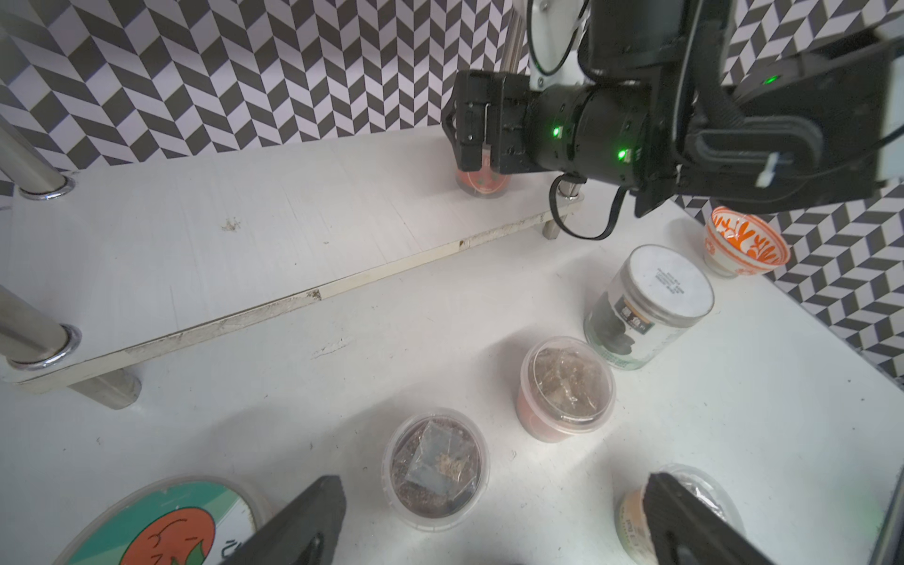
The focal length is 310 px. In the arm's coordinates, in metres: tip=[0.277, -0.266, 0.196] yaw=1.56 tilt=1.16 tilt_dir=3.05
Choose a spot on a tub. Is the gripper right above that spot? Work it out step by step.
Tub: pixel (435, 469)
Where the gripper would land: (442, 529)
Error right in the image ≈ -0.006 m
Error up in the image ≈ 0.029 m
Image right, in the arm's axes = (cos(yaw), sin(yaw)) = (cos(1.56), sin(1.56)) = (0.011, 1.000)
Image up, in the arm's axes = (-sin(yaw), cos(yaw)) = (-1.000, 0.011)
Move = error right · image right + error up · image up = -0.006 · (0.011, 1.000) + 0.029 · (-1.000, 0.011) = (-0.029, -0.006) m
New position = tip + move = (0.277, -0.266) + (-0.029, -0.006) = (0.248, -0.272) m
Length of the move = √((-0.029)² + (-0.006)²) = 0.030 m
Lined up (within 0.02 m)? 0.030 ≥ 0.02, so no
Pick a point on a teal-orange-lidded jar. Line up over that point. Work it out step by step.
Teal-orange-lidded jar: pixel (162, 528)
Where the gripper would land: (442, 529)
Error right in the image ≈ -0.132 m
Error up in the image ≈ -0.004 m
Image right, in the arm's axes = (cos(yaw), sin(yaw)) = (cos(1.56), sin(1.56)) = (0.011, 1.000)
Image up, in the arm's axes = (-sin(yaw), cos(yaw)) = (-1.000, 0.011)
Move = error right · image right + error up · image up = -0.132 · (0.011, 1.000) + (-0.004) · (-1.000, 0.011) = (0.003, -0.132) m
New position = tip + move = (0.277, -0.266) + (0.003, -0.132) = (0.280, -0.398) m
Length of the move = √(0.003² + (-0.132)²) = 0.132 m
Lined up before moving (within 0.02 m)? 0.132 ≥ 0.02, so no
